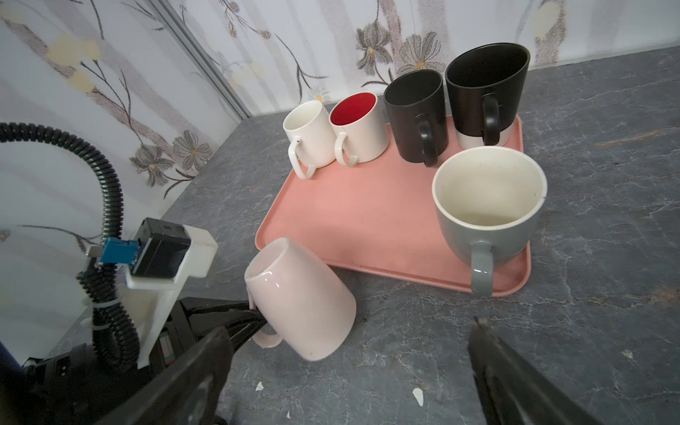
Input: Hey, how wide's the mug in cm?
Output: About 11cm
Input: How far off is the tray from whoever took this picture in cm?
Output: About 38cm
